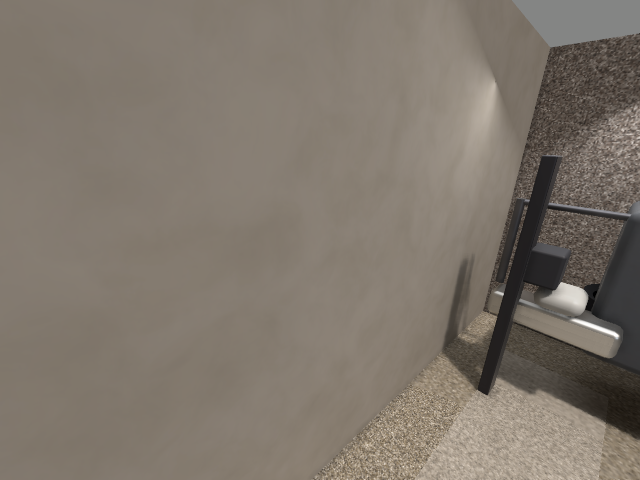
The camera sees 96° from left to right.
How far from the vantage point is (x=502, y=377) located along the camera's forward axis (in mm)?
2160

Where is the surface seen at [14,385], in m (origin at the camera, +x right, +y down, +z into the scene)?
(-0.587, 0.280, 0.554)

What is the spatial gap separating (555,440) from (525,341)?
3.376 ft

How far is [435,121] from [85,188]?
1.372m

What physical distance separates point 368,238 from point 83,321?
0.967 m

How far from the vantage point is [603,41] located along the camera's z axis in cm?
207.0

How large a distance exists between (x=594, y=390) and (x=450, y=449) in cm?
133.1

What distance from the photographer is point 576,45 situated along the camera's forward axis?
217.2 centimetres

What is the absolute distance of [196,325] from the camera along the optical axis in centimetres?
78.7

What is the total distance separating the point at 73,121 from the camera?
0.514 meters

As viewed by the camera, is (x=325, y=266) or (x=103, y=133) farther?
(x=325, y=266)

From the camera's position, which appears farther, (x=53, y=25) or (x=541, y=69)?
(x=541, y=69)

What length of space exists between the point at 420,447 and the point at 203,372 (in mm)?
1442

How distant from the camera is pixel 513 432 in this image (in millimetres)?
1741

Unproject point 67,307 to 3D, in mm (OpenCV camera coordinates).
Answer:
(-507, 136, 579)

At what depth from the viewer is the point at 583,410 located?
191.2cm

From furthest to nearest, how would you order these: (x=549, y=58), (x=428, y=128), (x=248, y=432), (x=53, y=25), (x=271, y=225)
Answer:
(x=549, y=58) → (x=428, y=128) → (x=248, y=432) → (x=271, y=225) → (x=53, y=25)

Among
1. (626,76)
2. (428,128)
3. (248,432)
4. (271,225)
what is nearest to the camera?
(271,225)

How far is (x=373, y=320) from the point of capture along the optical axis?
146.4 cm

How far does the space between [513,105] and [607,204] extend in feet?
3.574

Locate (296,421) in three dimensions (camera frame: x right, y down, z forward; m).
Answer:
(-0.100, 0.775, 1.231)

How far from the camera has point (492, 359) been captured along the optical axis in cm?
191.7

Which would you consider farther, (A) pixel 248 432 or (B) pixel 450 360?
(B) pixel 450 360
